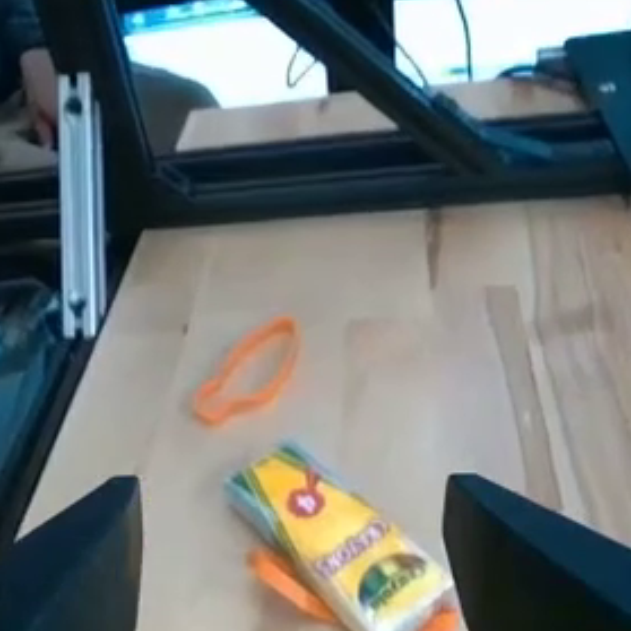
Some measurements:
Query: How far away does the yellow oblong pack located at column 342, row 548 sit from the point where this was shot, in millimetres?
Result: 270
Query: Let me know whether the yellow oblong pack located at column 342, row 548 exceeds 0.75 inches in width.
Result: yep
